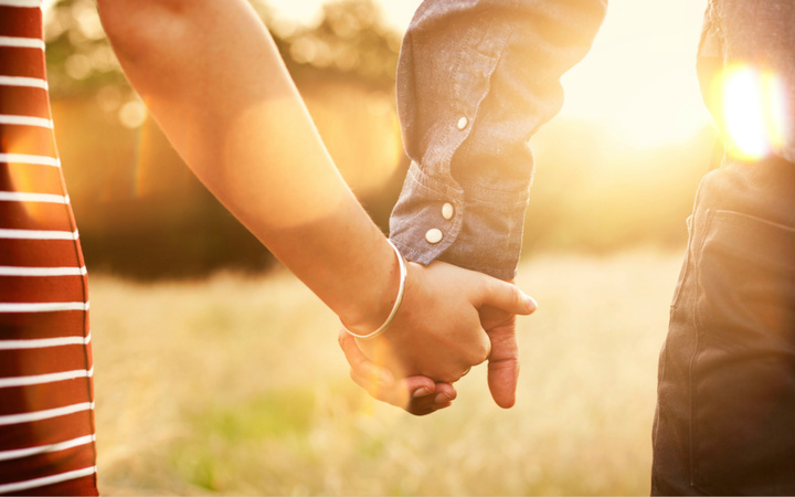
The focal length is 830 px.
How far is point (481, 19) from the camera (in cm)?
65.9
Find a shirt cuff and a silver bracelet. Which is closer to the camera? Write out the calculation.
Shirt cuff: at (459, 224), depth ≈ 64.6 cm
Silver bracelet: at (396, 299), depth ≈ 56.4 cm
Comparison: 56.4 < 64.6
Closer: silver bracelet
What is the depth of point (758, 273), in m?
0.496
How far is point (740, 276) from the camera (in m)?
0.501
